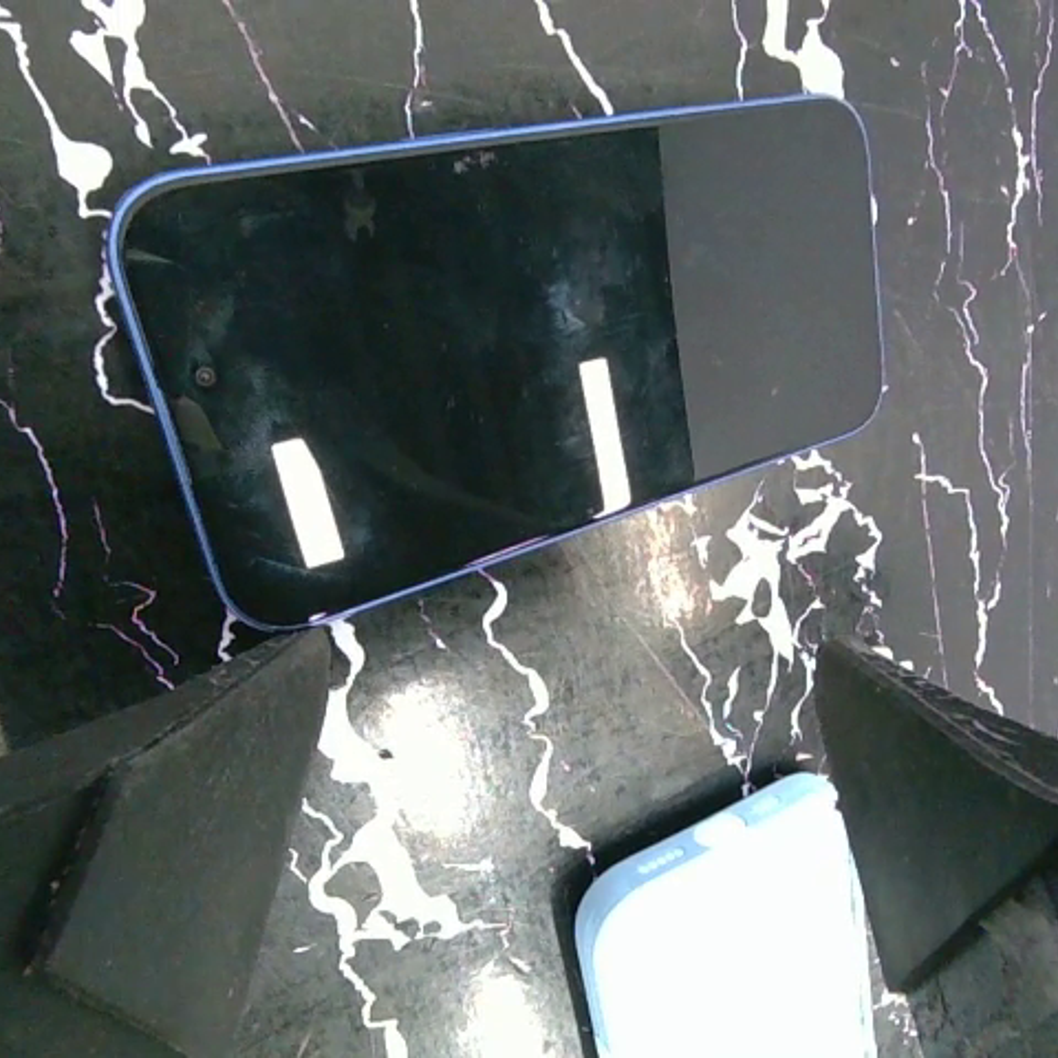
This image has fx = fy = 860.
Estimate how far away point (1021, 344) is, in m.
0.224
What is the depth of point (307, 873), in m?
0.161
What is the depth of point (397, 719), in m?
0.163
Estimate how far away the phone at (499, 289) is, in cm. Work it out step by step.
Real size ~ 7.1 cm
Endpoints: (478, 131), (535, 544)
Size in pixels = sqrt((535 - 478)**2 + (544 - 131)**2) = 417 px
Depth = focal length * real size / size in pixels = 860 * 7.1 / 417 = 14.6 cm
